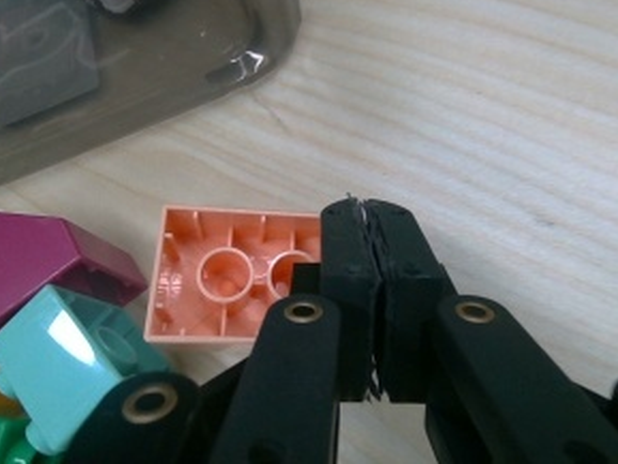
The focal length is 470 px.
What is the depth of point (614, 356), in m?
0.11
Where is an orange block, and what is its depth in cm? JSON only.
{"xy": [229, 253], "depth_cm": 9.6}
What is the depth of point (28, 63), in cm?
18.1
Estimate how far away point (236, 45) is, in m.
0.16
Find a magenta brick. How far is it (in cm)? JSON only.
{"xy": [11, 253], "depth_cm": 11.2}
